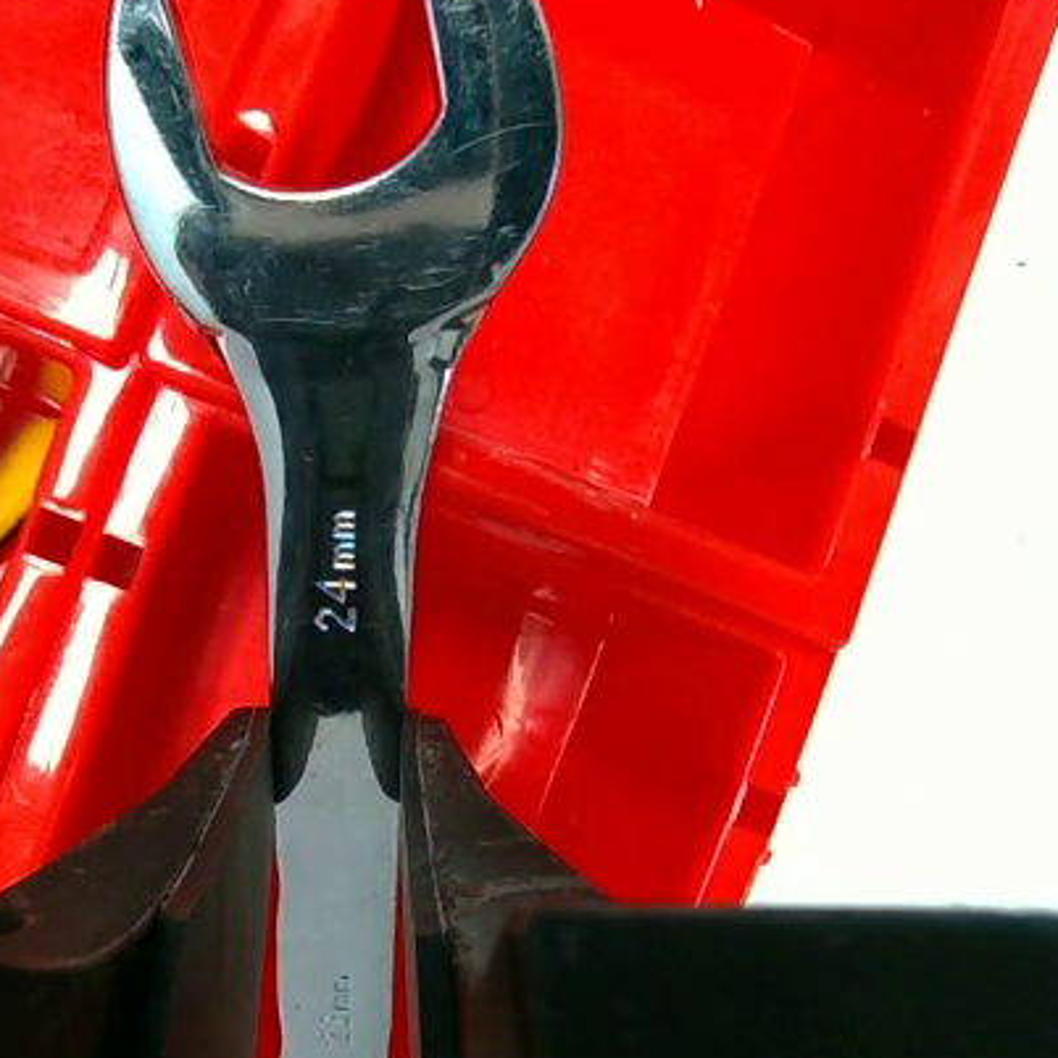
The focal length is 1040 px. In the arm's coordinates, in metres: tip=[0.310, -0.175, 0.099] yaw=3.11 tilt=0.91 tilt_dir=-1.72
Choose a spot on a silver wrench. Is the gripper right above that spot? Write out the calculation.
Silver wrench: pixel (338, 301)
Where the gripper would land: (340, 739)
Offset right in the image ≈ -0.006 m
Offset up in the image ≈ 0.050 m
Image right, in the arm's axes = (cos(yaw), sin(yaw)) = (cos(3.11), sin(3.11)) = (-1.000, 0.032)
Image up, in the arm's axes = (-sin(yaw), cos(yaw)) = (-0.032, -1.000)
Move = offset right × image right + offset up × image up = -0.006 × (-1.000, 0.032) + 0.050 × (-0.032, -1.000) = (0.004, -0.050) m
New position = tip + move = (0.310, -0.175) + (0.004, -0.050) = (0.314, -0.225) m
Distance to move = √(0.004² + (-0.050)²) = 0.050 m
Lined up (within 0.02 m)? 0.050 ≥ 0.02, so no
